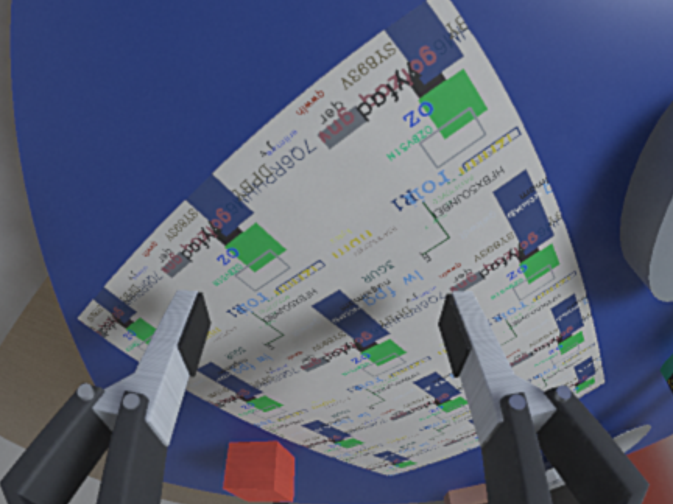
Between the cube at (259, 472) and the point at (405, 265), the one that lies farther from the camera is the cube at (259, 472).
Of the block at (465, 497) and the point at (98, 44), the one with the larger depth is the block at (465, 497).
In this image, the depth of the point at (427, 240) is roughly 0.126 m.
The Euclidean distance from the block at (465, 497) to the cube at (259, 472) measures 0.299 m.
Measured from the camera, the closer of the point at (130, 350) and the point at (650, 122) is the point at (650, 122).
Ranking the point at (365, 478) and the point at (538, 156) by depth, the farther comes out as the point at (365, 478).
